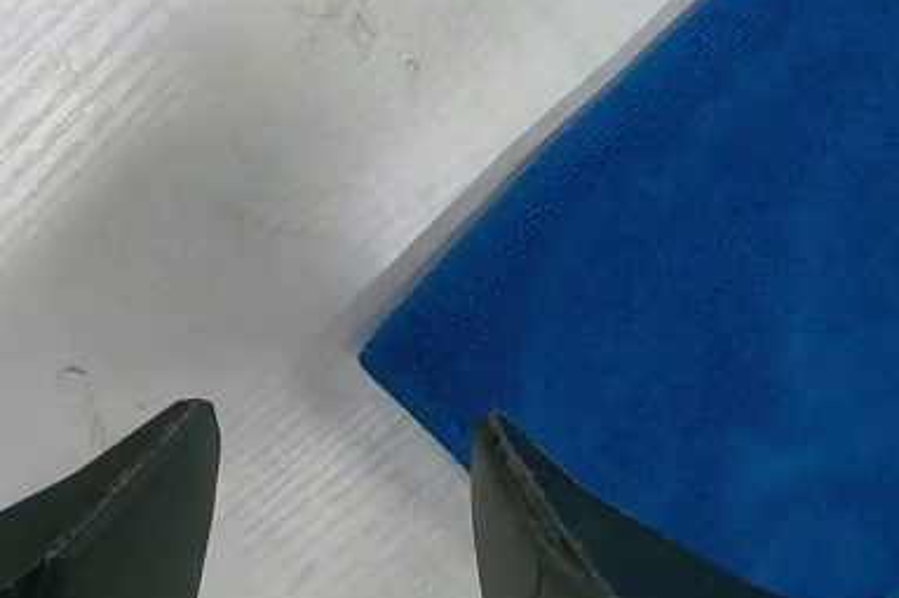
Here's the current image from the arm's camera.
Centering the tool tip on the blue cloth located at (794, 296) calls for a sideways translation of 9.7 centimeters to the right.
